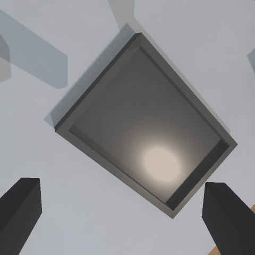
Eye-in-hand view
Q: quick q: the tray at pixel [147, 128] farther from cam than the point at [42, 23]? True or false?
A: true
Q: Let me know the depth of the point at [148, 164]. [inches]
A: about 8.0in
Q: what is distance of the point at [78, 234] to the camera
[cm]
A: about 20.2cm
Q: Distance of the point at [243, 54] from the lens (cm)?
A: about 21.0cm
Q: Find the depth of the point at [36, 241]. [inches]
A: about 7.5in
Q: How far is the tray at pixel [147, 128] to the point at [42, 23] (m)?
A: about 0.102m
